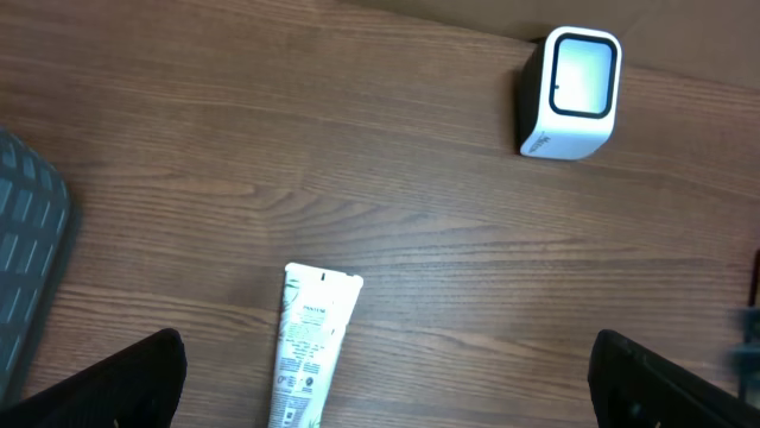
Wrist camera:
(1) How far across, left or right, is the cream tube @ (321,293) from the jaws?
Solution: The left/right gap between the gripper fingers and the cream tube @ (321,293) measures 5.9 centimetres to the left.
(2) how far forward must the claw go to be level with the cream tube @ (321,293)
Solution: Ignoring sideways offset, the cream tube @ (321,293) is ahead of the fingertips along the approach axis by 22.8 centimetres.
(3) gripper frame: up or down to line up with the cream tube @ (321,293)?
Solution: To aim directly at the cream tube @ (321,293), the end effector must shift, in its own frame, down.
